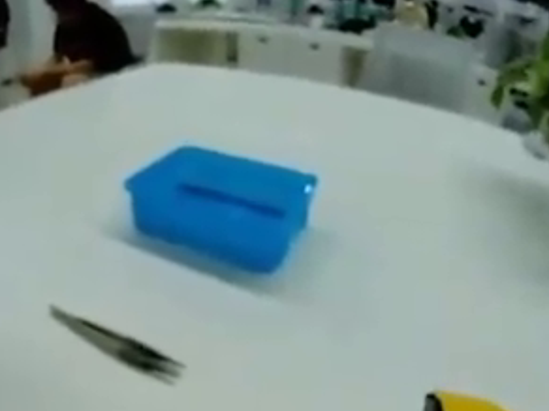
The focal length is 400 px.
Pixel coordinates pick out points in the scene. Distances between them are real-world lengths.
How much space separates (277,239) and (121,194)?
225mm

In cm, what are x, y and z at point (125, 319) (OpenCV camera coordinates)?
(-11.5, 9.2, 28.7)

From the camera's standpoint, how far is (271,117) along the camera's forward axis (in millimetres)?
779

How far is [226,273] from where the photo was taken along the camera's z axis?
1.162 feet

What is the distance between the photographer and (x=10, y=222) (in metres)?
0.37

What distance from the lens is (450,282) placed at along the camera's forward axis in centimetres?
37.6

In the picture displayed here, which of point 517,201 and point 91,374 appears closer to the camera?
point 91,374

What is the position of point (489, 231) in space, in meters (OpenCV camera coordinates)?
(0.288, 0.035, 0.471)

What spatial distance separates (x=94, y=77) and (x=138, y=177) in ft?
6.19

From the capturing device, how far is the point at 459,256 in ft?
1.37

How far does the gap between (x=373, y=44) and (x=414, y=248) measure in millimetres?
1389

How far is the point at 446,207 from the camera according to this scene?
51.7 centimetres

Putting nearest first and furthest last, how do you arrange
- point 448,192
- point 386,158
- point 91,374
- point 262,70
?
point 91,374 → point 448,192 → point 386,158 → point 262,70

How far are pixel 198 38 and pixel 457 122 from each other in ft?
9.85

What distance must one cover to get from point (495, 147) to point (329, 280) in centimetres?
65.8

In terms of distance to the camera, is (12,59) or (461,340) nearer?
(461,340)

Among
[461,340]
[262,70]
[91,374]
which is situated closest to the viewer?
[91,374]

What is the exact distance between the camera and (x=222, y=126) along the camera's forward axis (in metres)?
0.70

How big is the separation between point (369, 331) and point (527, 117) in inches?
140.97

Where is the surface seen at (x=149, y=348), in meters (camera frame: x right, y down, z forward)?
(-0.088, 0.106, 0.267)

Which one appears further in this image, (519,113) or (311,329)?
(519,113)

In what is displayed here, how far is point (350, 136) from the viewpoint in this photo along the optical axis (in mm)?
726

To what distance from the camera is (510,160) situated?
28.99 inches
